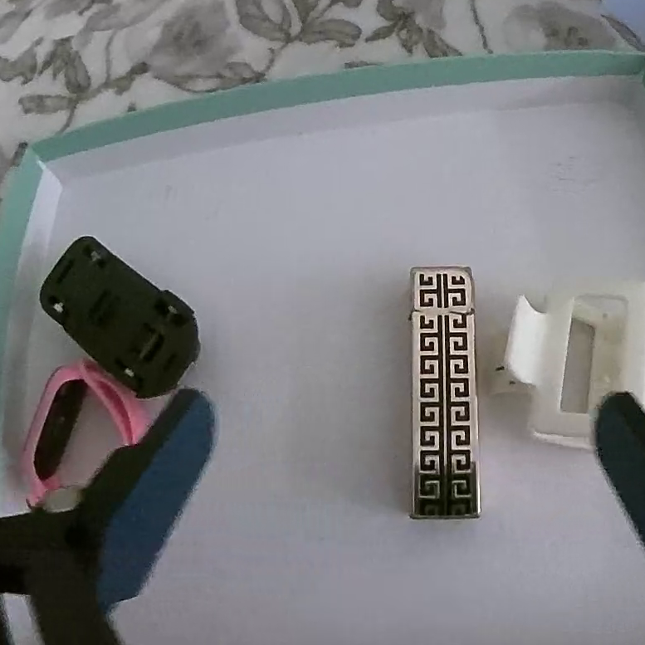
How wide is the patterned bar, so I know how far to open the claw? 2 centimeters
